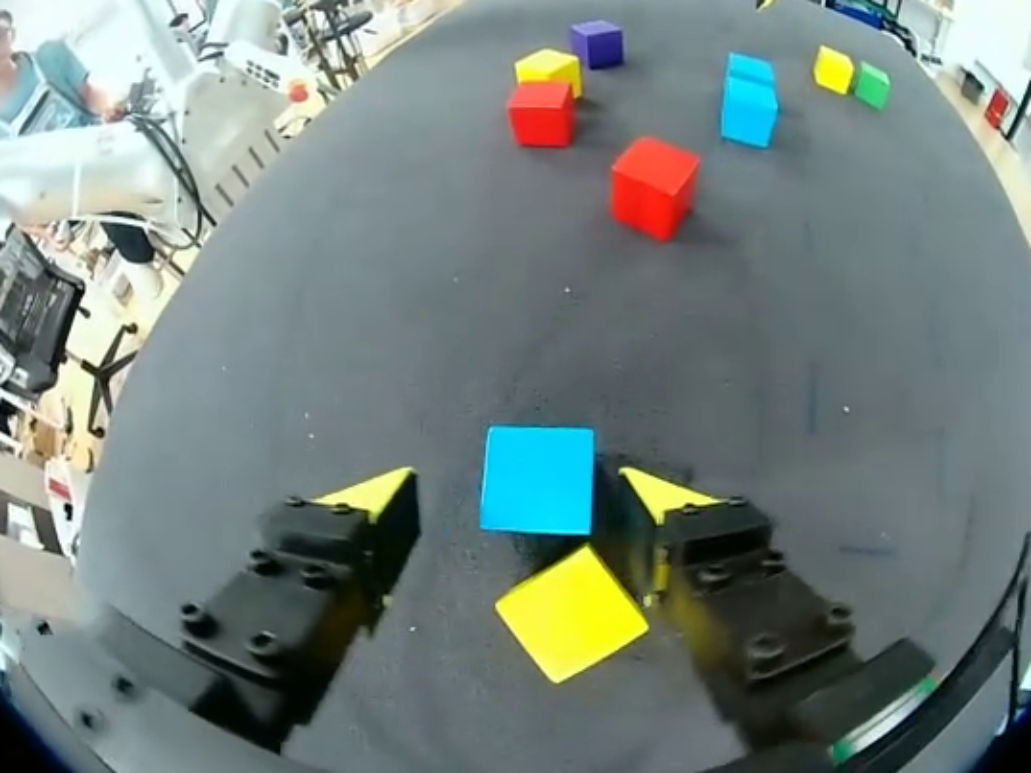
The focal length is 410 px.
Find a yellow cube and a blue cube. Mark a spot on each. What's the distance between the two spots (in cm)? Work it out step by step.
Yellow cube: pixel (542, 66), depth ≈ 21.2 cm
Blue cube: pixel (538, 488), depth ≈ 10.0 cm
Difference across the image ≈ 20.4 cm
Depth difference = 21.2 - 10.0 = 11.2 cm
Straight-line distance = sqrt(difference across the image^2 + depth difference^2) = sqrt(20.4^2 + 11.2^2) = 23.3 cm
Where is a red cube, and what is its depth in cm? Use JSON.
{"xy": [657, 171], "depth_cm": 15.2}
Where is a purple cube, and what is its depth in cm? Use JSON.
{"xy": [598, 41], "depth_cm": 23.9}
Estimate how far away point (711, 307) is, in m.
0.153
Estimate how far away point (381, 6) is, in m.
2.225
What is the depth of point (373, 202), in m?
0.213
